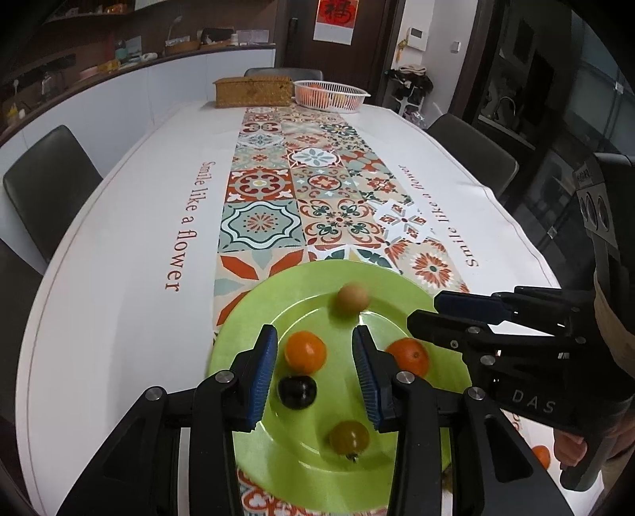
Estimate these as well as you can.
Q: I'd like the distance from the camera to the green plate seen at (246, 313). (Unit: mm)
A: 190
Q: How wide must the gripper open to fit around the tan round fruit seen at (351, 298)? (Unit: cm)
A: 2.8
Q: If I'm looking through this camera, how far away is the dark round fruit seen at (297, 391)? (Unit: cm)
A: 15.1
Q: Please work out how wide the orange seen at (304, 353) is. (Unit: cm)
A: 3.0
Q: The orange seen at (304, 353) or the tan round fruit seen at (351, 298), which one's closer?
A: orange
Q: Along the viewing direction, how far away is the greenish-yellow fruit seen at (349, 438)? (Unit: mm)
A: 131
